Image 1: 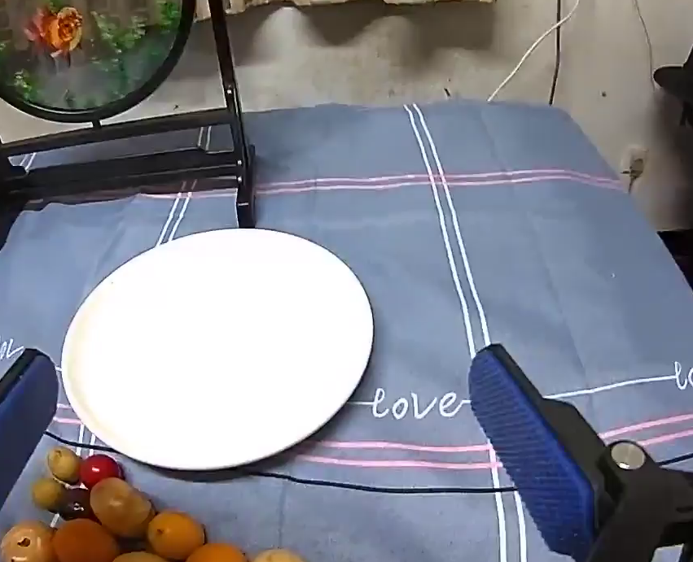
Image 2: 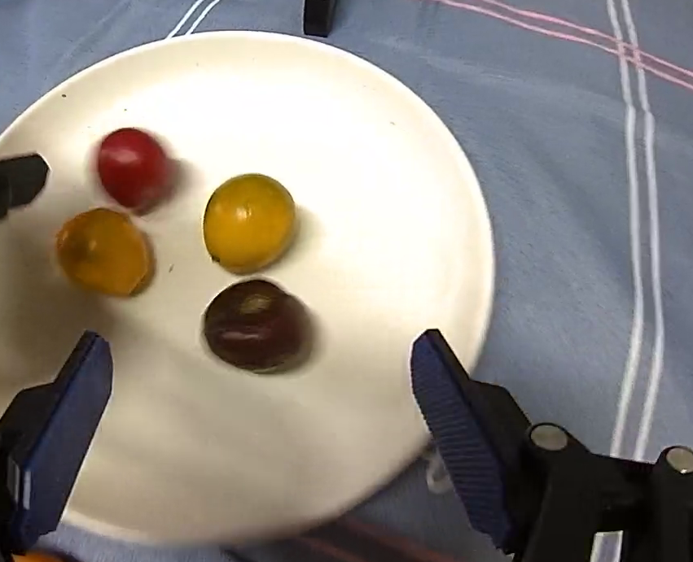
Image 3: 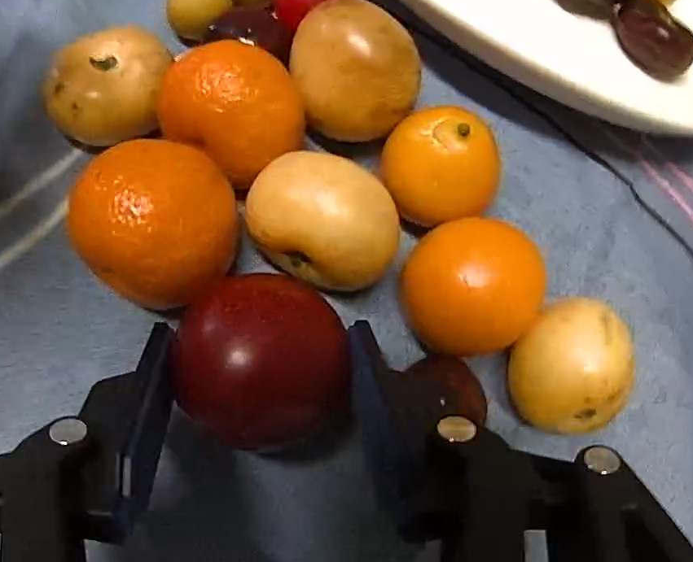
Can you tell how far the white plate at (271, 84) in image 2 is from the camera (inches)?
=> It's roughly 10.0 in from the lens.
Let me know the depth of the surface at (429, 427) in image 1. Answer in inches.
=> 13.9 in or so.
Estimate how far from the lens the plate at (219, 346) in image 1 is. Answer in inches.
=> Somewhere near 16.2 in.
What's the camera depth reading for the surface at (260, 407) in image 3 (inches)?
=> The depth is 4.0 in.
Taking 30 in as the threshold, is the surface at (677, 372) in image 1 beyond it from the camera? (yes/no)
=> No.
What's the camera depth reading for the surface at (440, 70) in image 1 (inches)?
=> Maybe 44.8 in.
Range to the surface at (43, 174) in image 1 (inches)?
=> Its depth is about 21.9 in.
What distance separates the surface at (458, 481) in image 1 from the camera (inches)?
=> Roughly 12.6 in.
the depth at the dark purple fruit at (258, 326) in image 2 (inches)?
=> 7.4 in, roughly.
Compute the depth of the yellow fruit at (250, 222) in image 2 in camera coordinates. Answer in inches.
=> Estimated at 7.7 in.
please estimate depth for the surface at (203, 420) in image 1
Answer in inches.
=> Close to 14.1 in.
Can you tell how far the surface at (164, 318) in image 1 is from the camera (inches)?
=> Close to 17.1 in.
